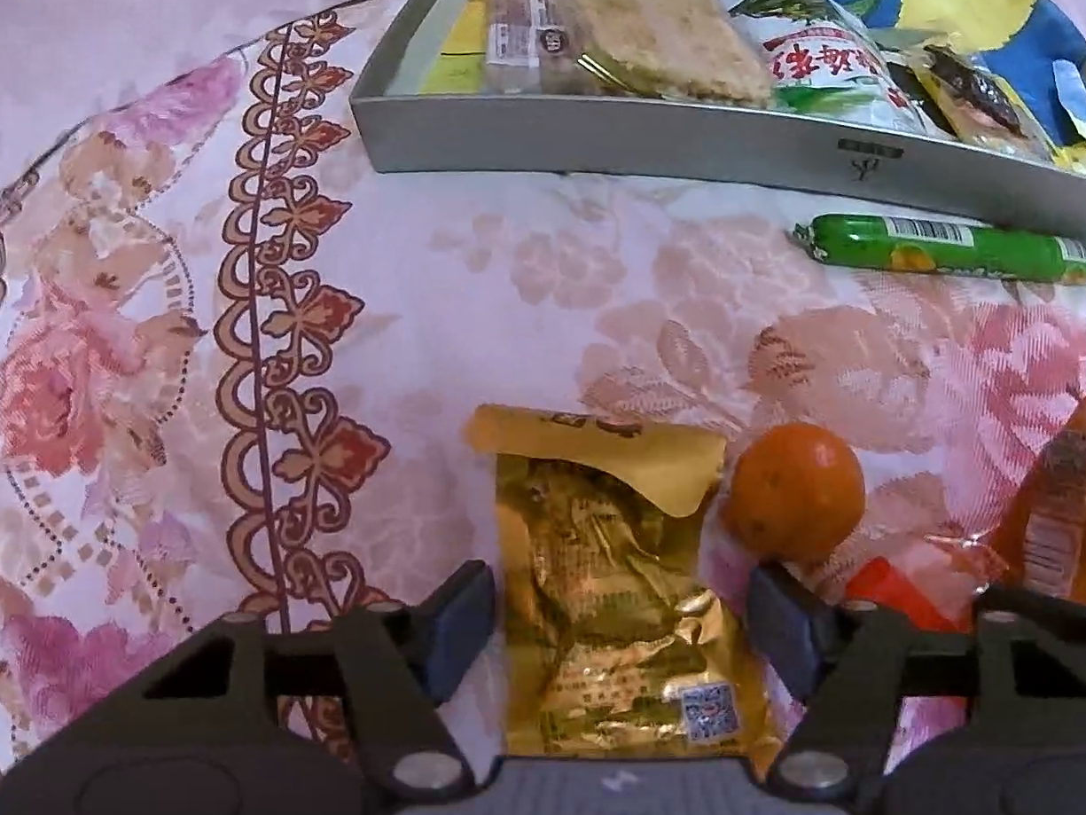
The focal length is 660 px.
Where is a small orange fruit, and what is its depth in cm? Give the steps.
Location: (796, 486)
Edge pixels: (744, 545), (846, 443)
Size in the image = √((846 - 744)² + (545 - 443)²) = 144 px
Physical size ≈ 3.4 cm
Distance from the camera = focal length · physical size / size in the image = 660 · 3.4 / 144 = 15.6 cm
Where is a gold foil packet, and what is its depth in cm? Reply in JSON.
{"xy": [628, 658], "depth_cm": 13.0}
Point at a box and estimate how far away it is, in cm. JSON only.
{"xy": [417, 110], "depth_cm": 20.1}
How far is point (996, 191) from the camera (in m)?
0.205
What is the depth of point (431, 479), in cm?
16.5
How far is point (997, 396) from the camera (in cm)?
18.7
